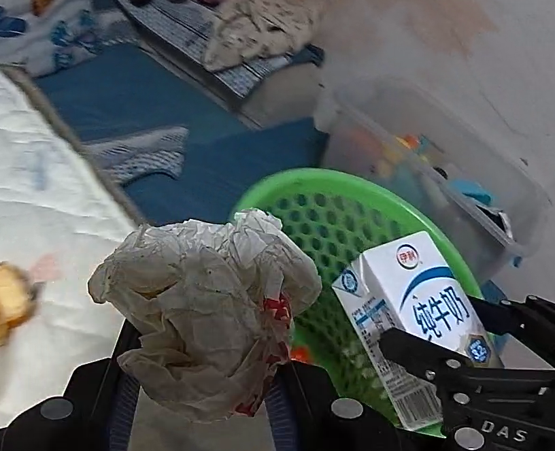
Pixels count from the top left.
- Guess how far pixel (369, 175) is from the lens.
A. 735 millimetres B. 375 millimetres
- A
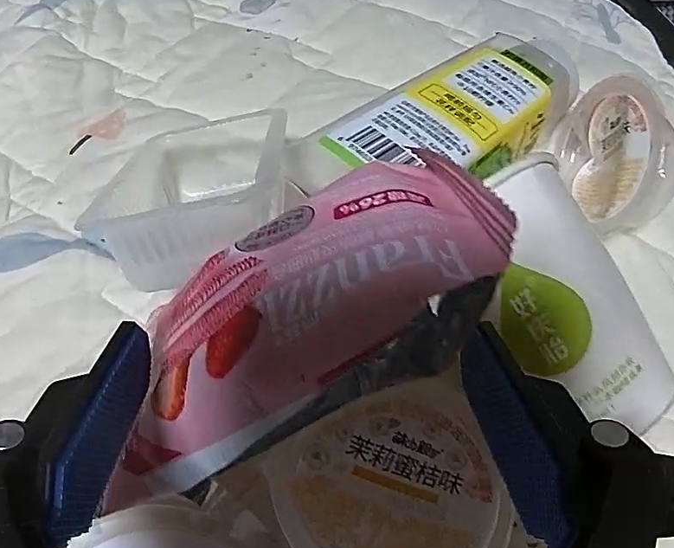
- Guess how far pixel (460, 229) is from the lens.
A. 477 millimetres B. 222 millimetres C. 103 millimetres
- C
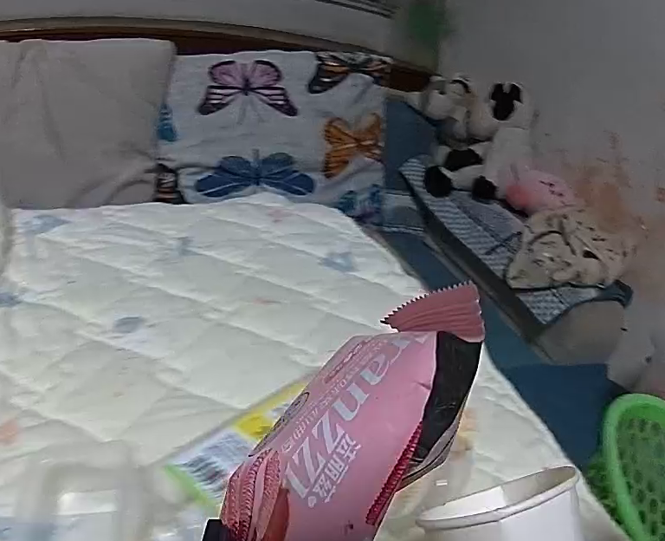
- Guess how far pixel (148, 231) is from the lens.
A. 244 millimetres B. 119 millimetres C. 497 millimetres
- C
